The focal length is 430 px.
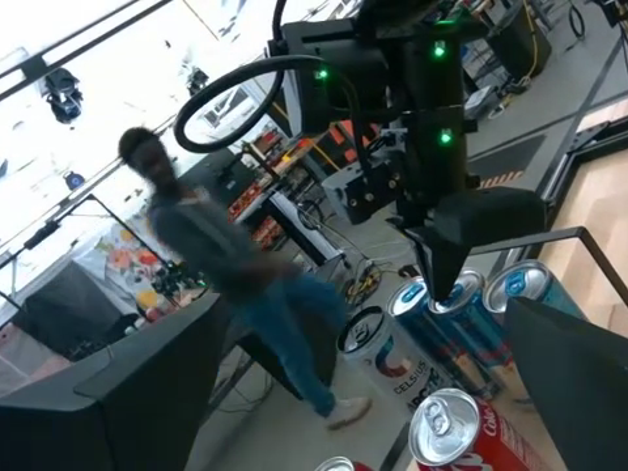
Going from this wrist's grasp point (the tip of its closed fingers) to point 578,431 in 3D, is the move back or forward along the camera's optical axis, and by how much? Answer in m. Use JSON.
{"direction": "back", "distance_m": 0.031}

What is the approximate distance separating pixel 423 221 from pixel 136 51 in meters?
4.985

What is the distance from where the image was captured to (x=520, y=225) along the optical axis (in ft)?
0.848

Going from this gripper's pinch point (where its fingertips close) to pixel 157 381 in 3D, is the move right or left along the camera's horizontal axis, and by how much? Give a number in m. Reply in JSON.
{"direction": "left", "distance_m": 0.040}

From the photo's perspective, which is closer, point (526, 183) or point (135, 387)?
point (135, 387)

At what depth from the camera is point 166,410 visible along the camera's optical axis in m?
0.077

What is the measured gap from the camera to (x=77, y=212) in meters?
4.097

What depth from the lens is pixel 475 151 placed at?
3.745 meters

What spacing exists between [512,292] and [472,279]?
5.0 cm

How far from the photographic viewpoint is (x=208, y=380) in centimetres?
9.5

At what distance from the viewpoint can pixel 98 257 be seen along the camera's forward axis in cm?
369.9

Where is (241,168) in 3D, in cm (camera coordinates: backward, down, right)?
(-359.4, -56.5, -60.7)

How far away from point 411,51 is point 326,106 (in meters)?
0.072

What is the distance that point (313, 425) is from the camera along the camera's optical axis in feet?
7.388

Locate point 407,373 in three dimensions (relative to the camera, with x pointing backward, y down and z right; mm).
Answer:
(-360, 119, 80)

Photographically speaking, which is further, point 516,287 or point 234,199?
point 234,199

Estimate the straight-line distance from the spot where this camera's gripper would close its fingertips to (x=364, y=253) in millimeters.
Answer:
3659

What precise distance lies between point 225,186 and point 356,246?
1.341 m

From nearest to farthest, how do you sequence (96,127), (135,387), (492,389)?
1. (135,387)
2. (492,389)
3. (96,127)

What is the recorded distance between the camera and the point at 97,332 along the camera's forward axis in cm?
360.6

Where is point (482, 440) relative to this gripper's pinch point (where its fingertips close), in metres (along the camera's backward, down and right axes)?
(-0.135, 0.101, 0.085)

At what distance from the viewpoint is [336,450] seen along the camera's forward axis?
1960 millimetres

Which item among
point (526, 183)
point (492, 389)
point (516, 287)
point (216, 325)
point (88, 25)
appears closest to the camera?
point (216, 325)

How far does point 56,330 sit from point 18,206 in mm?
1238

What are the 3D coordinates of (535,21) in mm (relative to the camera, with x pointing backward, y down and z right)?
(-4036, -2081, 2158)

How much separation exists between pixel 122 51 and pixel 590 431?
516.7cm

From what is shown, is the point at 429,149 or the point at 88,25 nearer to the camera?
the point at 429,149
